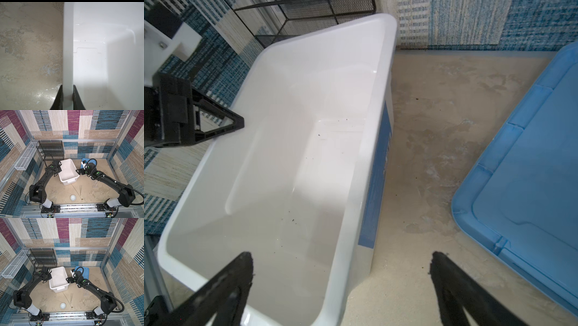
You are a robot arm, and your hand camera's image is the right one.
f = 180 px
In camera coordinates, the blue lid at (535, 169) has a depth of 10.5 in.
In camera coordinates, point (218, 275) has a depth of 2.8 in.
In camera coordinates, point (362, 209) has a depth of 5.6 in.
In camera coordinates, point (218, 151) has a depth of 9.3 in.
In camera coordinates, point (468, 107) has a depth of 13.2 in.
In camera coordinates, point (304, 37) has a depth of 10.8 in.
